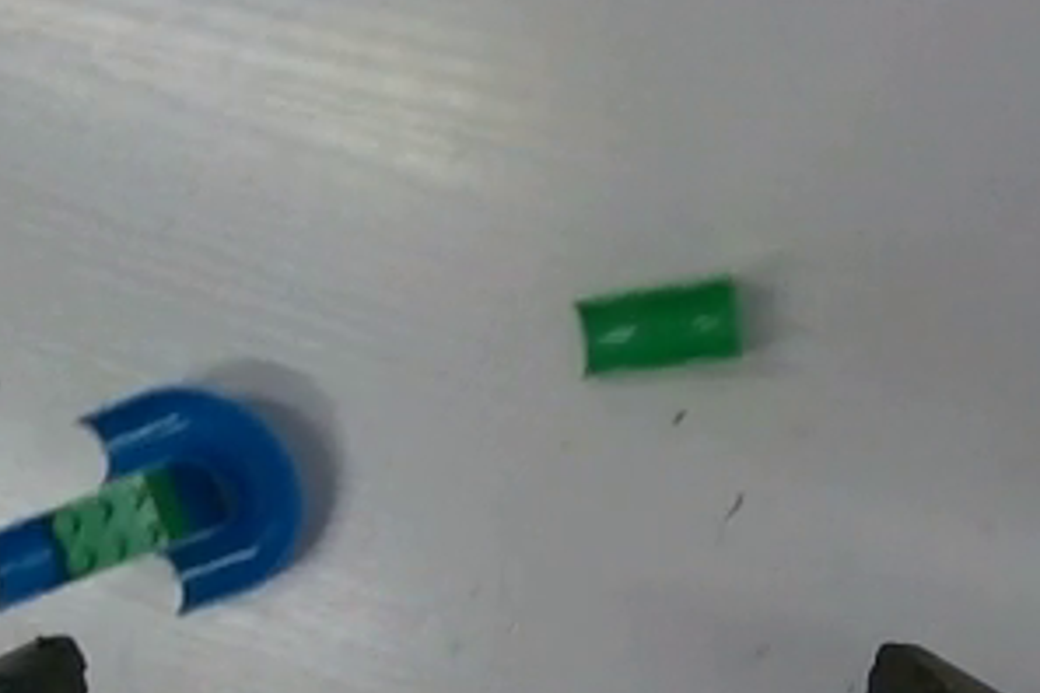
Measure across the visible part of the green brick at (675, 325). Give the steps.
True size ≈ 3.4 cm
Edges: (581, 341), (751, 314)
Size in pixels = √((751 − 581)² + (341 − 314)²) = 172 px
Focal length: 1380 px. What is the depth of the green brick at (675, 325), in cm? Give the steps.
Distance = focal length × true size / size in pixels = 1380 × 3.4 / 172 = 27.3 cm
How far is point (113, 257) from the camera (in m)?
0.30
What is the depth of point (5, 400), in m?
0.31
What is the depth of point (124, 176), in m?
0.30
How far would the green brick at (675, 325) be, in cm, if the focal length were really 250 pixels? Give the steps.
Distance = focal length × true size / size in pixels = 250 × 3.4 / 172 = 4.9 cm
